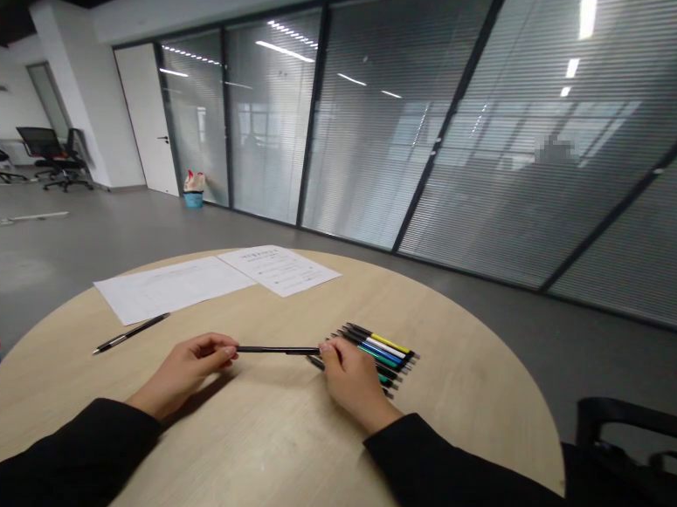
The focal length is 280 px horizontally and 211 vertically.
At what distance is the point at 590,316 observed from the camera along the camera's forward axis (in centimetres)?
231.5

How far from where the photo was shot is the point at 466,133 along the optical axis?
726.8 centimetres

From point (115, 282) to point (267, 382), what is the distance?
461mm

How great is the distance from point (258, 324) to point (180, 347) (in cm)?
18.7

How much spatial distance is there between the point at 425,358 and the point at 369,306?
175 mm

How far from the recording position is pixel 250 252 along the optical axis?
811 millimetres

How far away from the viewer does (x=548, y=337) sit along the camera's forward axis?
2271 mm

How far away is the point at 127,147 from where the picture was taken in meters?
3.972

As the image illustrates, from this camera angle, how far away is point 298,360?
436mm

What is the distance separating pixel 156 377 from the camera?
281 mm

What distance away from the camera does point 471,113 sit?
6707mm

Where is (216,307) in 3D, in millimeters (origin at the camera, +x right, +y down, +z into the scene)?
(-250, 148, 528)

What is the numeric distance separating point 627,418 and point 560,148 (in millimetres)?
7334

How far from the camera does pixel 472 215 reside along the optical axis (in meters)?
3.673

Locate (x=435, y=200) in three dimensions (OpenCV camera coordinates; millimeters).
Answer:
(1323, -967, 4398)

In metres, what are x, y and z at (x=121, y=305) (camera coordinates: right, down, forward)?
(-0.428, 0.137, 0.475)
